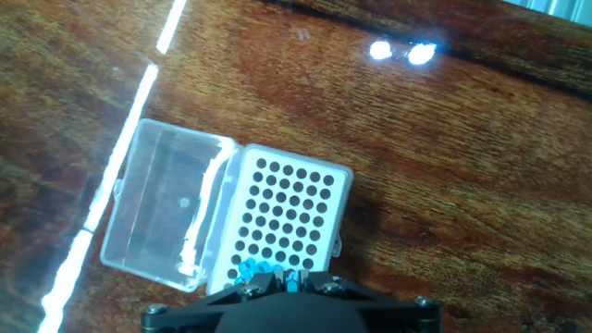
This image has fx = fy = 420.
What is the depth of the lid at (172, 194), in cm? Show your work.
Physical span ≈ 13.5 cm
Opposite edges: (150, 278), (190, 130)
Span in the image = sqrt((190 - 150)^2 + (278 - 130)^2) = 153 px
Distance = focal length * physical span / span in the image = 420 * 13.5 / 153 = 37.1 cm
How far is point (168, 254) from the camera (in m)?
0.37
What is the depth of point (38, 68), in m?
0.39
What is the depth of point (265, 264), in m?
0.30
